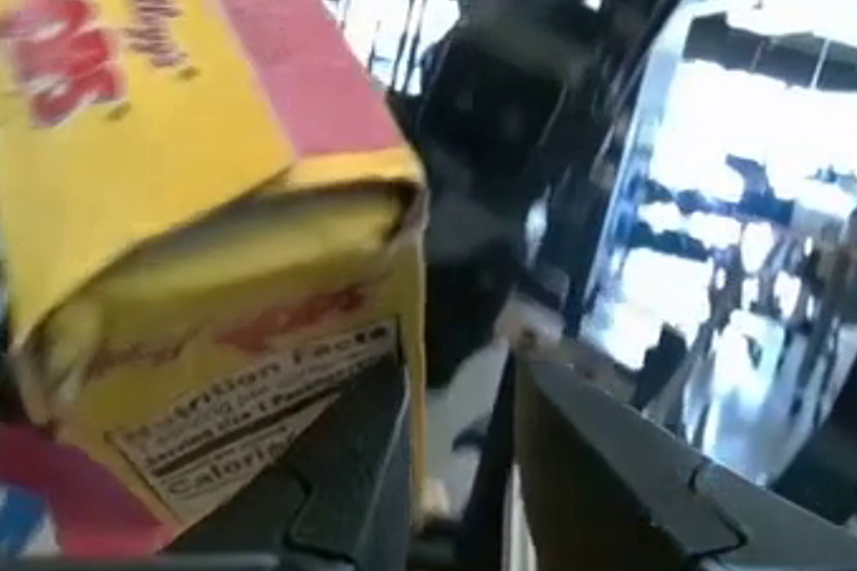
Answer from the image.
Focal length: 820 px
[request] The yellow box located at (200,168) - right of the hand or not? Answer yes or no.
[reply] No.
